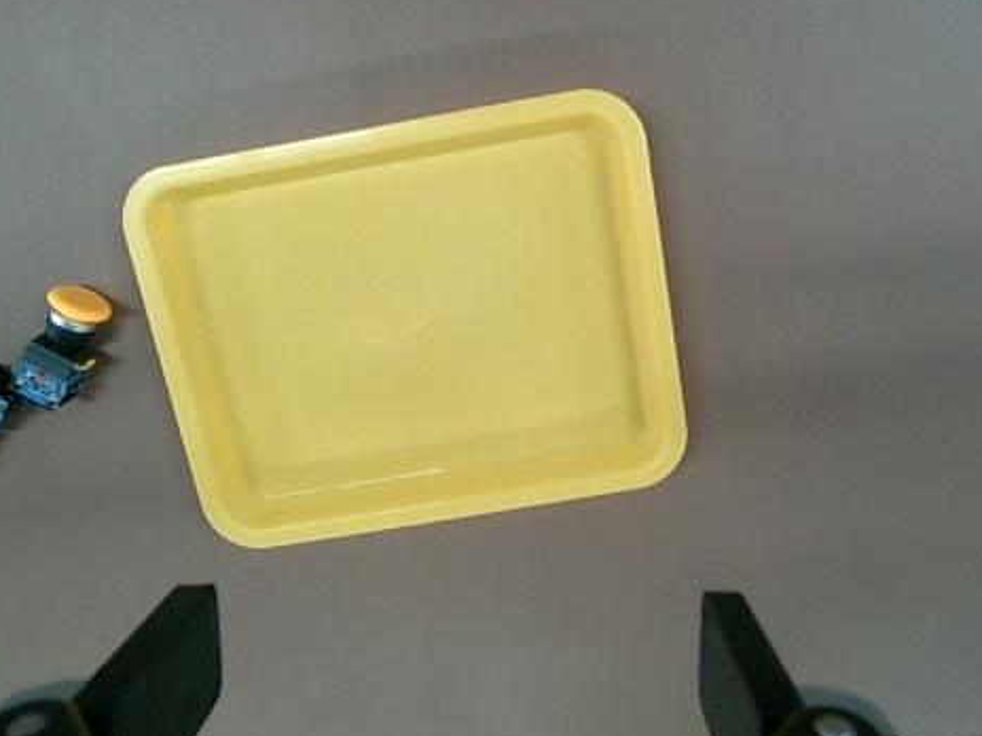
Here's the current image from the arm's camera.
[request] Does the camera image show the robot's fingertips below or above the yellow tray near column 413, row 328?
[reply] below
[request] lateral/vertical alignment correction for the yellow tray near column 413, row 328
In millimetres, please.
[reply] left 60 millimetres; up 3 millimetres
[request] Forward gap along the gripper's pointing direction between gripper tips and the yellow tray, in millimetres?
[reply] 396 millimetres
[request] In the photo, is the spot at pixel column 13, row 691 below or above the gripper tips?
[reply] below
